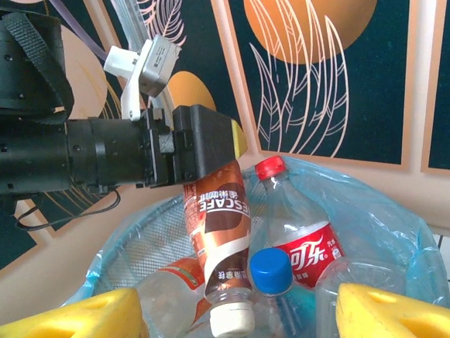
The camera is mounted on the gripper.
Based on the photo, which is closer to the gripper's fingertips: the red-labelled cola bottle seen at 307,241 or the brown-labelled bottle seen at 222,224?
the brown-labelled bottle
The blue cap seen at 271,271 stays still: does the gripper need to go right to line up with it? Reply YES or NO.
YES
Would the fingertips undershoot the level of the blue cap seen at 271,271 were the gripper moved 0.05 metres forward along its axis? Reply YES or NO.
YES
